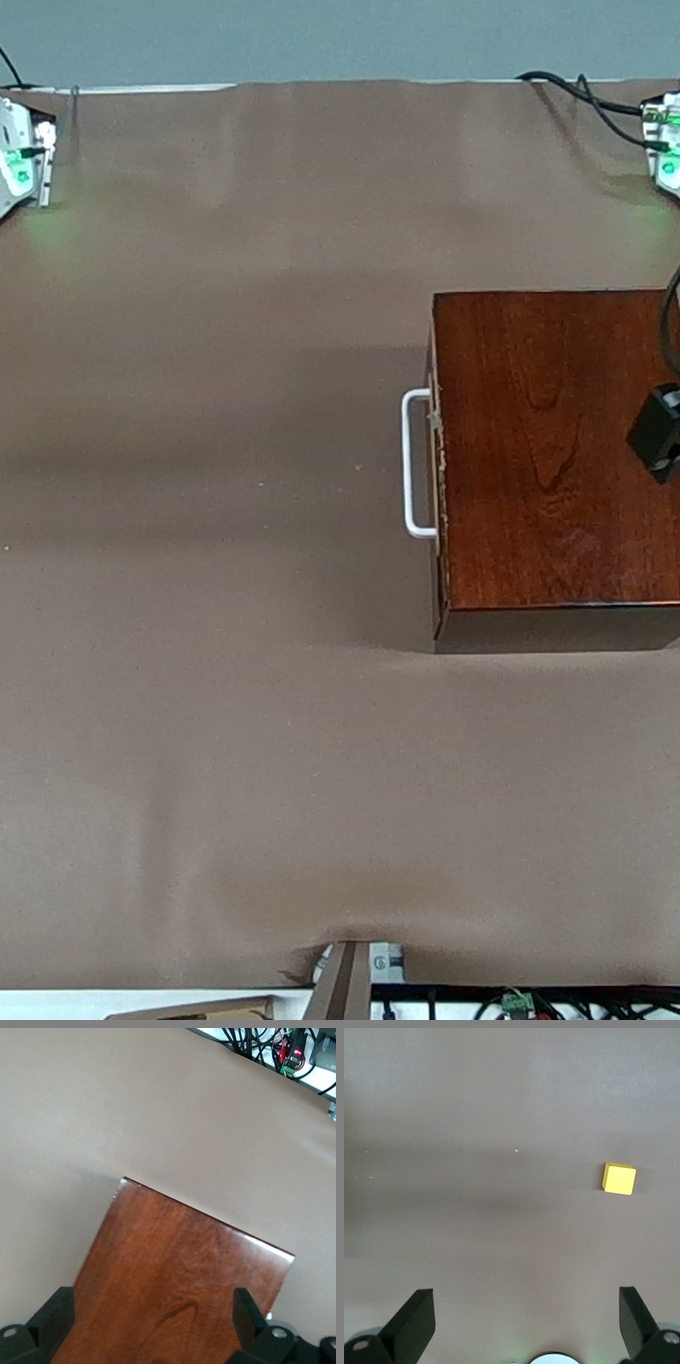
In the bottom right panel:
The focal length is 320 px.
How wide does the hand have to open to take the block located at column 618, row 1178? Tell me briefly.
0.058 metres, roughly.
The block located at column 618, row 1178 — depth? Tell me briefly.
0.579 metres or so.
